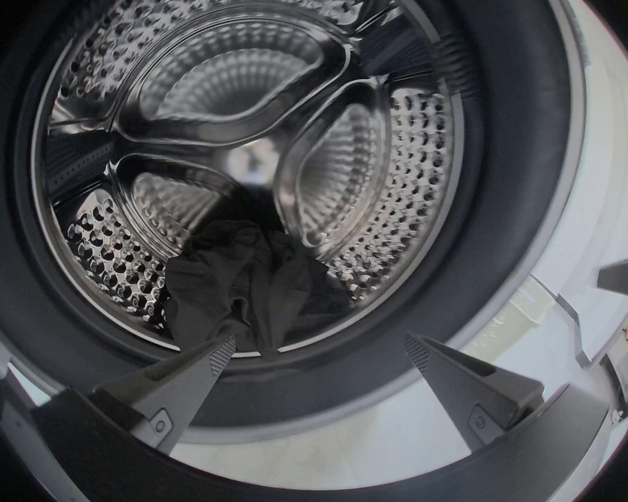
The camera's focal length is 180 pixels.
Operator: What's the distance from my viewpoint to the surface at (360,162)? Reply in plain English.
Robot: From the viewpoint of this photo, the surface at (360,162) is 0.328 m away.
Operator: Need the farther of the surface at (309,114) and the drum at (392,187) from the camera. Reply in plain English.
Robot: Looking at the surface at (309,114) and the drum at (392,187), the one further back is the drum at (392,187).
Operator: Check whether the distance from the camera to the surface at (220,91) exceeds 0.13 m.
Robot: yep
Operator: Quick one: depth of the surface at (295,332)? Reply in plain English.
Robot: Along the camera's viewing axis, the surface at (295,332) is 0.161 m out.
